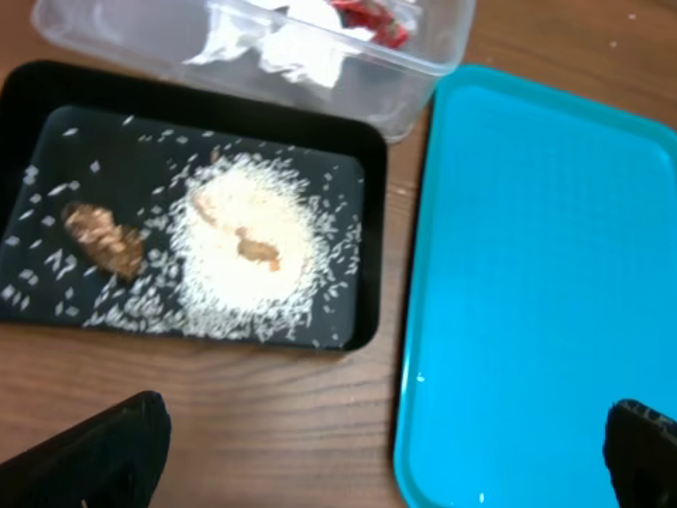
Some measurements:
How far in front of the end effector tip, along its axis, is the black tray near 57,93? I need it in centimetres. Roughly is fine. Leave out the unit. 28
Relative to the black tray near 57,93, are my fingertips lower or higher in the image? lower
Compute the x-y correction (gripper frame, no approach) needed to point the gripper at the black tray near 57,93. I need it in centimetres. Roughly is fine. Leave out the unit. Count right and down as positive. [-25, -3]
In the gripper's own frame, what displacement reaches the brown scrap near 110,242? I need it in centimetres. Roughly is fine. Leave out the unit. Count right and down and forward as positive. [-18, 5, 20]
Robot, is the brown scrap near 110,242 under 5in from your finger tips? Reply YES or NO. NO
